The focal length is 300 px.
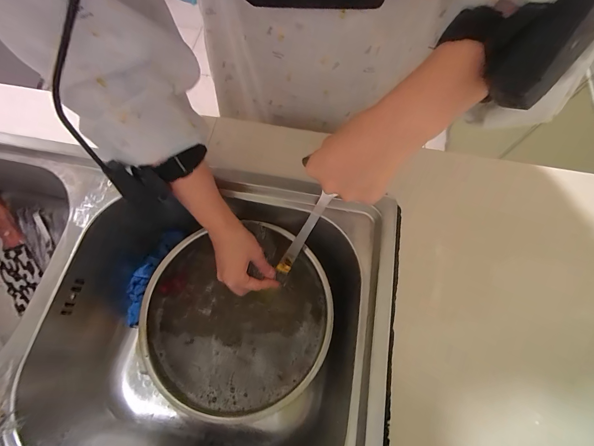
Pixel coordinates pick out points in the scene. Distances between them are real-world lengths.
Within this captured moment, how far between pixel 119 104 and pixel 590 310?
1.853 ft

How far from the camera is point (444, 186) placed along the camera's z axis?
2.062ft

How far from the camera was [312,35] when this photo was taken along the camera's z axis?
33.2 cm

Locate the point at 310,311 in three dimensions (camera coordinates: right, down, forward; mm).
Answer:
(21, 134, 445)

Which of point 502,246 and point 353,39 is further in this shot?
point 502,246

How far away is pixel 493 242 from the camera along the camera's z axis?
1.701 feet

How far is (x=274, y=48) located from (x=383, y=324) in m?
0.353

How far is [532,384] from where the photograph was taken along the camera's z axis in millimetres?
375

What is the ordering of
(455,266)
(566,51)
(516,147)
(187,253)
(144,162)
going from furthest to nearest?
(516,147)
(455,266)
(187,253)
(144,162)
(566,51)

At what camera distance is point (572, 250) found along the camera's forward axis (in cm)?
40.7

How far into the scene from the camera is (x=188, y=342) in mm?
430

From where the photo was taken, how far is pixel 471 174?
59.1 centimetres

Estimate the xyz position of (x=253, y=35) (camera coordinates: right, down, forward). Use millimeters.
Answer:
(-53, -227, 359)

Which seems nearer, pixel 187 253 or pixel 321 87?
pixel 321 87

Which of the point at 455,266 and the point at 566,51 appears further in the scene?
the point at 455,266

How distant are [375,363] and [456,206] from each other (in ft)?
1.341

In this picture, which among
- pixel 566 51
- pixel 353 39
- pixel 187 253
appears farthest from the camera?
pixel 187 253

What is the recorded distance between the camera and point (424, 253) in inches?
24.36

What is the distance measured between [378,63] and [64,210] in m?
0.601

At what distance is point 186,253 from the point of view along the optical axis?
0.484 m

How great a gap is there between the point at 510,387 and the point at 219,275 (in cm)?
41.7

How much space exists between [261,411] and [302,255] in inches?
8.41

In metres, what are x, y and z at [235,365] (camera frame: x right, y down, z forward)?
(-0.085, 0.198, 0.410)
